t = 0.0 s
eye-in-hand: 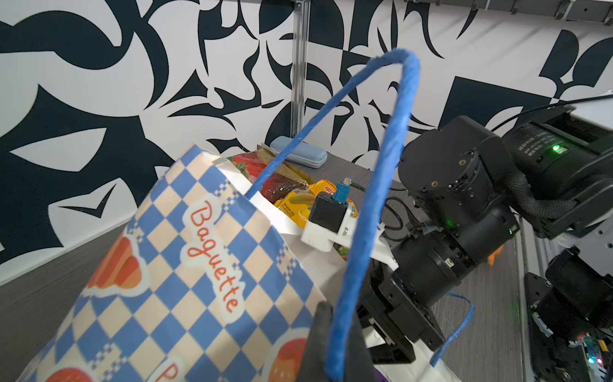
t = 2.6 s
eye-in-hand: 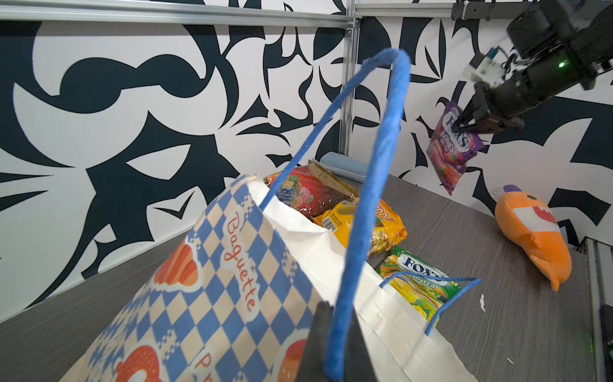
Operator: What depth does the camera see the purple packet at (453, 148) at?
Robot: 19.3 inches
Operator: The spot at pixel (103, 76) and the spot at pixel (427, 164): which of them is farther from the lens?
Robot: the spot at pixel (427, 164)
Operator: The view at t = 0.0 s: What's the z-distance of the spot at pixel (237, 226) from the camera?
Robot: 5.8 inches
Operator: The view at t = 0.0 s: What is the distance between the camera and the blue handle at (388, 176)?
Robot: 2.3 inches
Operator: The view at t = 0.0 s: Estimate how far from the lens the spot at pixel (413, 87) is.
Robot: 2.4 inches
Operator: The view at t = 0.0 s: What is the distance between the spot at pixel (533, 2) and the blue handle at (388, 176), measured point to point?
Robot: 25.8 inches
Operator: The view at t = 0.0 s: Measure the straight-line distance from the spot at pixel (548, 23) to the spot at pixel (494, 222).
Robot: 21.4 inches
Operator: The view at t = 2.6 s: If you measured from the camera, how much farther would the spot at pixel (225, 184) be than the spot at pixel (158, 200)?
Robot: 4.0 inches
